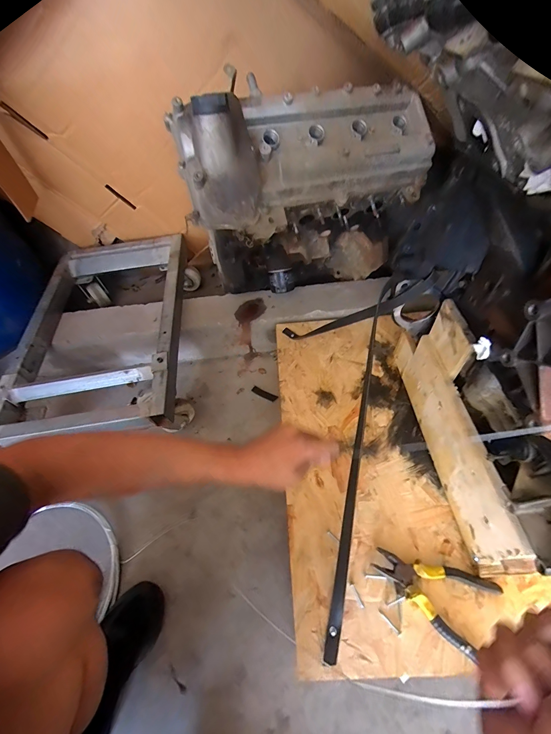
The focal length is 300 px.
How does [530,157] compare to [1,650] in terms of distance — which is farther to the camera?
[1,650]

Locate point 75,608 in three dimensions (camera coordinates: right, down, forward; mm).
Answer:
(-194, 234, 288)

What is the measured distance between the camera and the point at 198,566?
648 millimetres

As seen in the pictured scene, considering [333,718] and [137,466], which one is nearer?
[137,466]

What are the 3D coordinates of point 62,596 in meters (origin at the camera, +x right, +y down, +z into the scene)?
(-0.207, 0.223, 0.288)

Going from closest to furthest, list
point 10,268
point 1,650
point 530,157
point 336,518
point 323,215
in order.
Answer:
point 530,157 → point 1,650 → point 336,518 → point 323,215 → point 10,268

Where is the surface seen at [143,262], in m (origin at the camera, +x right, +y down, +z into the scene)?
(-0.458, -0.361, 1.027)

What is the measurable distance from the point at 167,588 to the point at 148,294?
1014 mm

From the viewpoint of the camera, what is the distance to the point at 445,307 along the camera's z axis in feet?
1.671

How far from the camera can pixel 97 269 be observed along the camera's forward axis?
40.17 inches

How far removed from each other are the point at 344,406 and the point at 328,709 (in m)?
0.534

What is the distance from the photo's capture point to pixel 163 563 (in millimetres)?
655

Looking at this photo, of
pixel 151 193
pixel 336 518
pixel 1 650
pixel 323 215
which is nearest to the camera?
pixel 1 650

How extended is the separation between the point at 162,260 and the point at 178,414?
56.4 cm

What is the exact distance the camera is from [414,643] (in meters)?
0.453

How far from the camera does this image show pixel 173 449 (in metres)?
0.372

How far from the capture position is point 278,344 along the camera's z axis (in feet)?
2.660

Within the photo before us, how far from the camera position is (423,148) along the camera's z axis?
1.723 ft

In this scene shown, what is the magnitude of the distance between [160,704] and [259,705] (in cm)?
18.0

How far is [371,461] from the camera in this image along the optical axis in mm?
619

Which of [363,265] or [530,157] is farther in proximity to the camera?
[363,265]

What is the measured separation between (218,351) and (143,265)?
0.422 meters

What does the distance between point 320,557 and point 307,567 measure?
0.091ft
